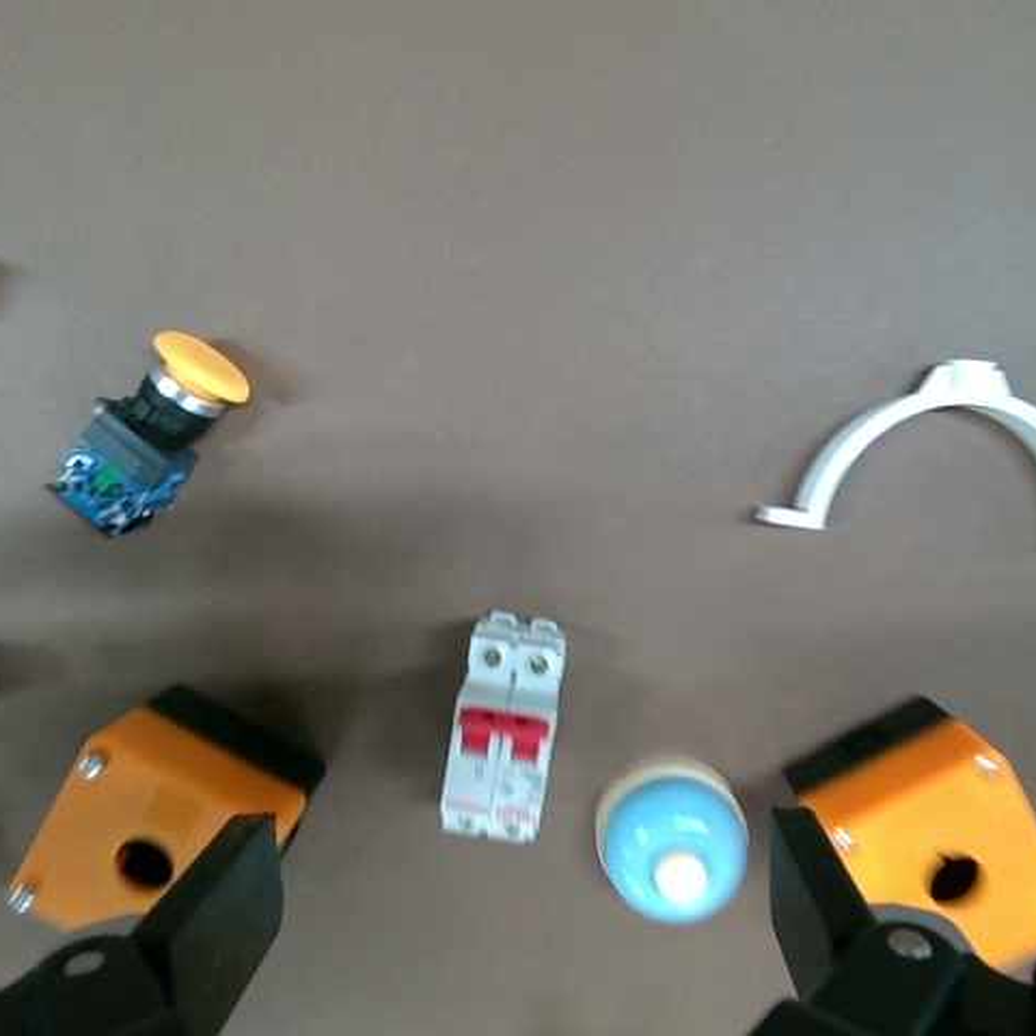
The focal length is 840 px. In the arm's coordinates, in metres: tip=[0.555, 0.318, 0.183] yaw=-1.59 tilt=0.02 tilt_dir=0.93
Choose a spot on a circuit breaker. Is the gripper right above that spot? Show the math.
Circuit breaker: at (508, 728)
Going straight down, the gripper lands at: (556, 623)
Error right in the picture ≈ -0.015 m
Error up in the picture ≈ -0.023 m
Picture right, in the arm's axes = (cos(yaw), sin(yaw)) = (cos(-1.59), sin(-1.59)) = (-0.019, -1.000)
Picture up, in the arm's axes = (-sin(yaw), cos(yaw)) = (1.000, -0.019)
Move = error right · picture right + error up · picture up = -0.015 · (-0.019, -1.000) + (-0.023) · (1.000, -0.019) = (-0.023, 0.015) m
New position = tip + move = (0.555, 0.318) + (-0.023, 0.015) = (0.532, 0.333) m
Length of the move = √((-0.023)² + 0.015²) = 0.027 m
Lined up (within 0.02 m)? 0.027 ≥ 0.02, so no
